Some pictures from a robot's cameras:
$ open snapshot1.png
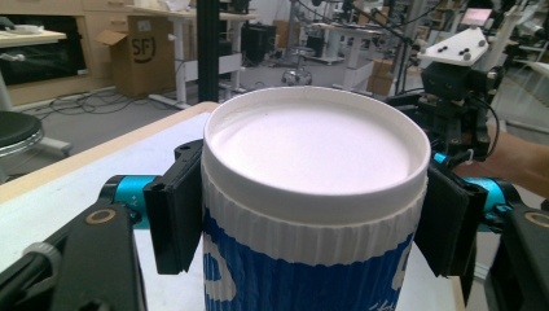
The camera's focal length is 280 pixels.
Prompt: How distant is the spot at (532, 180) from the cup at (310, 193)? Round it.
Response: roughly 0.4 m

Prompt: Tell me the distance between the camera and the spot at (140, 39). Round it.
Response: Roughly 2.3 m.

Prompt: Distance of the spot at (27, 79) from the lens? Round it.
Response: It's about 2.1 m away.

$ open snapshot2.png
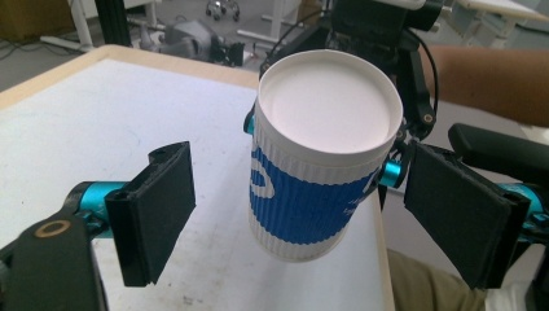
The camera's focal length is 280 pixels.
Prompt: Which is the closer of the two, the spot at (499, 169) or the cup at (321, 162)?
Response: The cup at (321, 162), by the look of it.

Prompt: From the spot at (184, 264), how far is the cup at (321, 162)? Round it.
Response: approx 0.2 m

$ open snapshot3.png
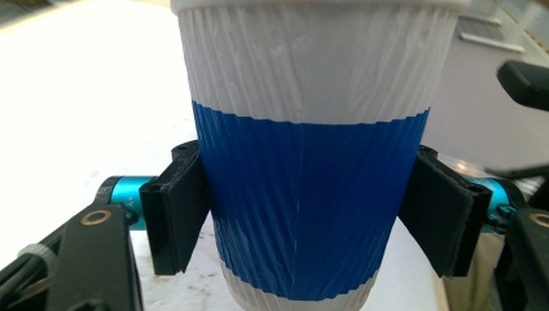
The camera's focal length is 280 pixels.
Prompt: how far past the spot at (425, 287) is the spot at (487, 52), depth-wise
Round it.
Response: Looks like 2.1 m.

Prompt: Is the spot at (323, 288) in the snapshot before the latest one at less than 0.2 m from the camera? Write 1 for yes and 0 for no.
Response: 0

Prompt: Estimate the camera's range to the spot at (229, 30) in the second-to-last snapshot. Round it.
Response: The spot at (229, 30) in the second-to-last snapshot sits about 2.8 m away.

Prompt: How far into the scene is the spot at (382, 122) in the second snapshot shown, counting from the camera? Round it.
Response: 0.1 m or so.

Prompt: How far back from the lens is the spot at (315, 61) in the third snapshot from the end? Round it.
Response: About 4.9 m from the camera.

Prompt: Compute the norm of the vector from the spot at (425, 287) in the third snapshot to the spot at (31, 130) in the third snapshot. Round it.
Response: 0.3 m or so.

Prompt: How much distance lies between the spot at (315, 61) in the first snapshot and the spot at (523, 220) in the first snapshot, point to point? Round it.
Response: They're about 5.1 m apart.

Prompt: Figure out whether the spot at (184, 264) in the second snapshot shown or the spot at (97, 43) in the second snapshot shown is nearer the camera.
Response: The spot at (184, 264) in the second snapshot shown is nearer the lens.

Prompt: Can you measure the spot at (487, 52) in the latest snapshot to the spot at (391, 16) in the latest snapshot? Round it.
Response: About 2.9 m.

